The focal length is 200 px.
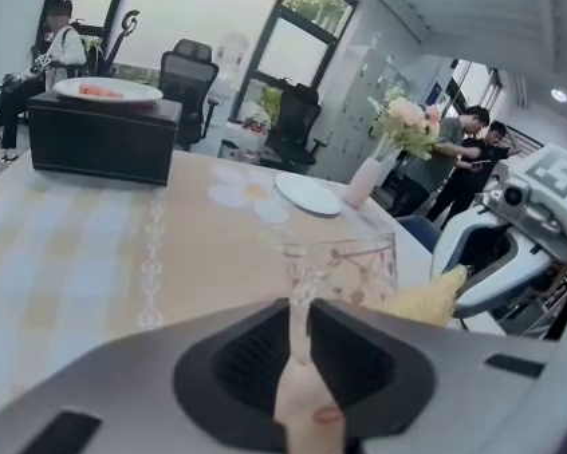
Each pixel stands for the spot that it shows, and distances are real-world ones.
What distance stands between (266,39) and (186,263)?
2.594 m

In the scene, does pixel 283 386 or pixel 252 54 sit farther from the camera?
pixel 252 54

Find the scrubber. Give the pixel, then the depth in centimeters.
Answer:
(426, 297), 10.9 centimeters

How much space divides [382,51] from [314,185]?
2490 mm

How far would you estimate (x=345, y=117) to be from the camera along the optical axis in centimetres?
196.8

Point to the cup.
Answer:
(343, 267)

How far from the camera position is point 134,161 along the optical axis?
22.6 cm

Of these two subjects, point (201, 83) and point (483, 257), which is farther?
point (201, 83)

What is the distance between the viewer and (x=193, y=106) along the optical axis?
1.502 metres

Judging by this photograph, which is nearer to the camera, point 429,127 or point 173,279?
point 173,279

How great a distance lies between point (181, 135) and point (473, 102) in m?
5.513

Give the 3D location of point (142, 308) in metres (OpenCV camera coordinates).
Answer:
(-0.114, 0.069, 0.145)

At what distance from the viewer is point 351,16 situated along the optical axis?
163.7 centimetres

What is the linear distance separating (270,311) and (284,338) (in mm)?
22

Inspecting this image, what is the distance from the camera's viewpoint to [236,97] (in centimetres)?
203.7

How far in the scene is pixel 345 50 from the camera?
5.833ft

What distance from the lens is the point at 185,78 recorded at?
53.30 inches

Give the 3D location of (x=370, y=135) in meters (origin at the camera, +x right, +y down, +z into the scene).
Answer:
(1.092, -1.134, 2.234)

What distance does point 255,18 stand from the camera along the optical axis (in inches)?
59.30
